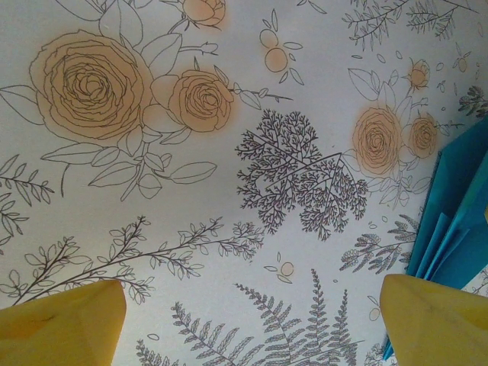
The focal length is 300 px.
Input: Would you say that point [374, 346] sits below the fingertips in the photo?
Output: yes
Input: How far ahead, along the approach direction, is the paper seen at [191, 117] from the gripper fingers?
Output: about 5.5 centimeters
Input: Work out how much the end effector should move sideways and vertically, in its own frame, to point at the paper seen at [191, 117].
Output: 2.5 centimeters left and 4.2 centimeters up
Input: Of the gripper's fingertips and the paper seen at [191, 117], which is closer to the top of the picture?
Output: the paper seen at [191, 117]
